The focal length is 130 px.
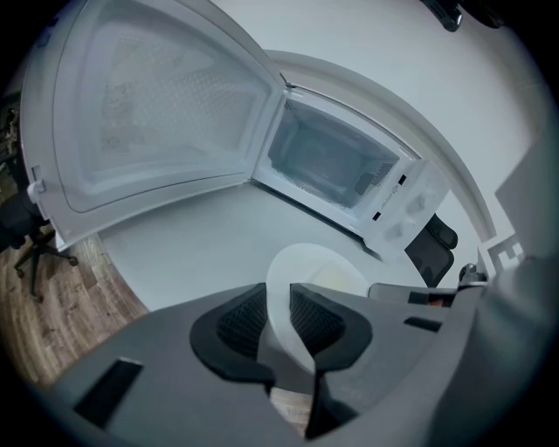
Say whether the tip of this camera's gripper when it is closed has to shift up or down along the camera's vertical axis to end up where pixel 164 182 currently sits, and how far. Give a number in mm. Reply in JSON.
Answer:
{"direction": "up", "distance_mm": 102}

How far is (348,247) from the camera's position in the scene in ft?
0.92

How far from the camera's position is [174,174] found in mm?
139

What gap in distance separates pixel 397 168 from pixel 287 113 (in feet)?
0.97

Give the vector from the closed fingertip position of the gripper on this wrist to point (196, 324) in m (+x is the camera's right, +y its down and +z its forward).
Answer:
(-0.047, -0.005, -0.063)

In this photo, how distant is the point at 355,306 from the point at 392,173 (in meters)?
0.31

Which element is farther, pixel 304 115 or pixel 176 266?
pixel 304 115

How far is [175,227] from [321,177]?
53.2cm

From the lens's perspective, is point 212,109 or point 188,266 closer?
point 188,266

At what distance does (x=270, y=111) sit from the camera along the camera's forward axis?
22.6cm

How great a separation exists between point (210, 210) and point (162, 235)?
0.259ft

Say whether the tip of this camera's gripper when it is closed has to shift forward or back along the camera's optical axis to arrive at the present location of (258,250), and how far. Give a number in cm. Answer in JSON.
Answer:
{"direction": "forward", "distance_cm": 6.1}

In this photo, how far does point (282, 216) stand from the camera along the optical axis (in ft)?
0.87

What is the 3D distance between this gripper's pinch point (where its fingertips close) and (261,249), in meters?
0.07

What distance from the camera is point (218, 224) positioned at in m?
0.18

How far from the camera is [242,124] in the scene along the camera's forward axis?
0.20 meters

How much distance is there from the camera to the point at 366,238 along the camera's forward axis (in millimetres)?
292

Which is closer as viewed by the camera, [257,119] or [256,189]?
[257,119]

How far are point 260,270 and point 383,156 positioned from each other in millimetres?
405

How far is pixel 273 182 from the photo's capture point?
0.32 m

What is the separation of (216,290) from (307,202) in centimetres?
27.1

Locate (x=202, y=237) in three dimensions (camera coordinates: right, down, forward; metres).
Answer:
(-0.093, 0.020, 0.147)

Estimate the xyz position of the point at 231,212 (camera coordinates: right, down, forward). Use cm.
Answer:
(-7.7, -1.5, 20.9)

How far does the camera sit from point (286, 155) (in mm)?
505

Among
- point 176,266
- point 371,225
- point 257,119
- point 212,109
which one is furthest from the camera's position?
point 371,225

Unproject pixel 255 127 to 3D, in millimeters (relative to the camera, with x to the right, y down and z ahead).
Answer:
(-47, -190, 229)

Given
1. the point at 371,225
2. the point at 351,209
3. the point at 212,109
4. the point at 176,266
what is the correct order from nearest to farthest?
the point at 176,266 → the point at 212,109 → the point at 371,225 → the point at 351,209
